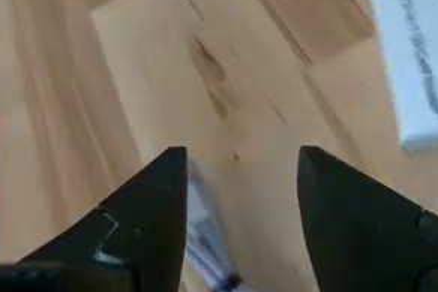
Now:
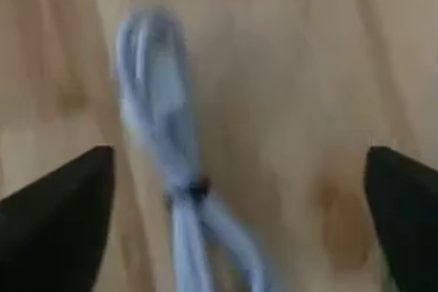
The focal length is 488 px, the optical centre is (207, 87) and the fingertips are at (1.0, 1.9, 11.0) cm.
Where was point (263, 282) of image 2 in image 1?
out of view
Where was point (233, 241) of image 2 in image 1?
out of view
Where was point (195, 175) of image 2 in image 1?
[228, 275]
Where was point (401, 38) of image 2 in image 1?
[365, 135]
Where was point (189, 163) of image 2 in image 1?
[222, 265]
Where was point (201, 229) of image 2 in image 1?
out of view
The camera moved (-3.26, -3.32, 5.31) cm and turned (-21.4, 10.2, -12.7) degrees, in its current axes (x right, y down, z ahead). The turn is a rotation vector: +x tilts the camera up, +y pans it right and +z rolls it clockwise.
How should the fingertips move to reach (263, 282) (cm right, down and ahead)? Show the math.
Same point in image 1: out of view, so can't triangulate
Estimated depth ≈ 15.4 cm
Right of the camera = (x - centre x) · depth / focal length = (263 - 207) · 15.4 / 488 = 1.8 cm
Down from the camera = (y - centre y) · depth / focal length = (282 - 87) · 15.4 / 488 = 6.2 cm
Offset = (right, down, depth) - fingertips = (1.8, 6.2, 15.4) - (1.0, 1.9, 11.0) = (0.8, 4.3, 4.4) cm
Between the fingers? no
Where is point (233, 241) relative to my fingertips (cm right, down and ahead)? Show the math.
Same point in image 1: out of view, so can't triangulate
Estimated depth ≈ 15.6 cm
Right of the camera = (x - centre x) · depth / focal length = (233 - 207) · 15.6 / 488 = 0.8 cm
Down from the camera = (y - centre y) · depth / focal length = (241 - 87) · 15.6 / 488 = 4.9 cm
Offset = (right, down, depth) - fingertips = (0.8, 4.9, 15.6) - (1.0, 1.9, 11.0) = (-0.2, 3.0, 4.6) cm
Between the fingers? no
